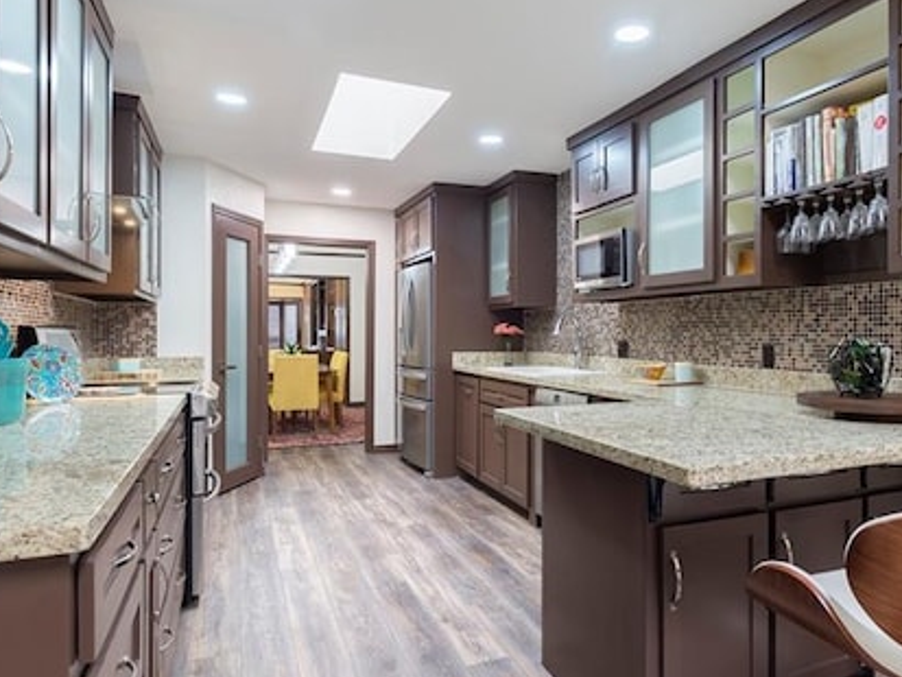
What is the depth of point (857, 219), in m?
2.237
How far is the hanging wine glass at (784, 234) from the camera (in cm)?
255.5
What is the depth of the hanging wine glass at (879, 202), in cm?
216.2
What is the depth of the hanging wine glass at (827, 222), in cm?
235.4
